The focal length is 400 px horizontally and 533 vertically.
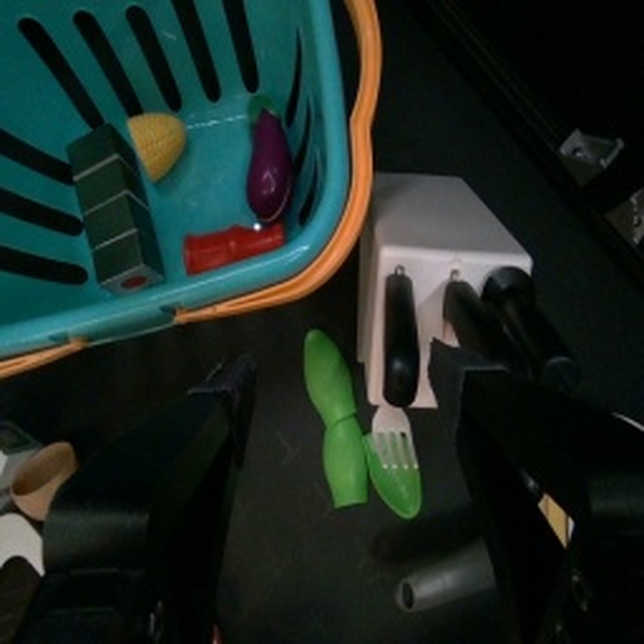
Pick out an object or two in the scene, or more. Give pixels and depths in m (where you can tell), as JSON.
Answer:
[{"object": "teal basket", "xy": [152, 328]}, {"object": "black handles", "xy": [403, 328], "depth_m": 0.156}, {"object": "white knife block", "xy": [441, 252], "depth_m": 0.183}]

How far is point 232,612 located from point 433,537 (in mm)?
159

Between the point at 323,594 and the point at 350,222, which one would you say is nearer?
the point at 350,222

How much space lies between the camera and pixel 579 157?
29.8 centimetres

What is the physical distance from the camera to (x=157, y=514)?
7.3 cm

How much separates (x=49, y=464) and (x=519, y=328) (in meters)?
0.33

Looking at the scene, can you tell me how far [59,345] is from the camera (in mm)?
197

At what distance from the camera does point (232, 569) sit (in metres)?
0.30

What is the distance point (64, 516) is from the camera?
0.232ft

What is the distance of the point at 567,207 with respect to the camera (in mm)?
322

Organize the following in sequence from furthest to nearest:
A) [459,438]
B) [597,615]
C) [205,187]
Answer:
[205,187]
[459,438]
[597,615]

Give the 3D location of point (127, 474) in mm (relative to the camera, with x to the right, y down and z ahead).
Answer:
(-39, 23, 78)

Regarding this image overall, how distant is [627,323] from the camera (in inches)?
12.26

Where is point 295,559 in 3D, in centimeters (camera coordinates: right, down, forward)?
(-2.2, 13.8, 30.1)

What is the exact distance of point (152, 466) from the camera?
80mm

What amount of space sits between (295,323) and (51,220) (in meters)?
0.20

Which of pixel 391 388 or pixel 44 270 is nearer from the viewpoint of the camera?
pixel 391 388

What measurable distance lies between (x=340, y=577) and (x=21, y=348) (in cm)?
23.7
